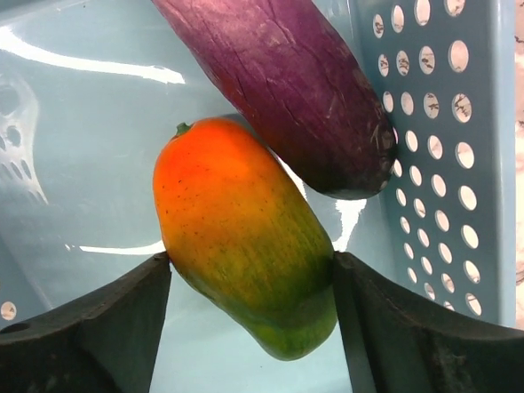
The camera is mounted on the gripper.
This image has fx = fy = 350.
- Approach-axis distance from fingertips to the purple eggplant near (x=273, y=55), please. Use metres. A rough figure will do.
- about 0.02 m
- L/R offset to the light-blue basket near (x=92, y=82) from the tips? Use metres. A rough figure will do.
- 0.07 m left
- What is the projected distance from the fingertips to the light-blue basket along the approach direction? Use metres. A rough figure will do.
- about 0.06 m
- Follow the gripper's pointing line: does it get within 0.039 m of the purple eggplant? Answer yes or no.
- no
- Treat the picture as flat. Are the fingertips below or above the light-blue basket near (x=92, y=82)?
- below
